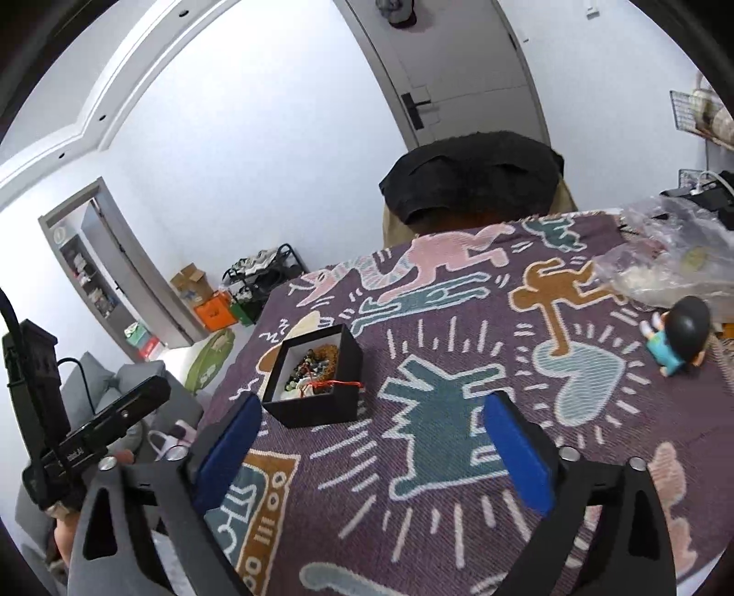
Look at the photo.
Operator: Would the spot at pixel (224,394) be more than 20 centimeters from the camera in this shot? Format: JSON
Robot: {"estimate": true}
Operator: Camera-to-spot at pixel (563,286) range (centimeters)? Round it. Format: JSON
Robot: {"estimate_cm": 33}
Operator: Tell me which of the spot at pixel (358,117) and the spot at pixel (315,182) is more distant from the lens. Format: JSON
Robot: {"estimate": "spot at pixel (315,182)"}
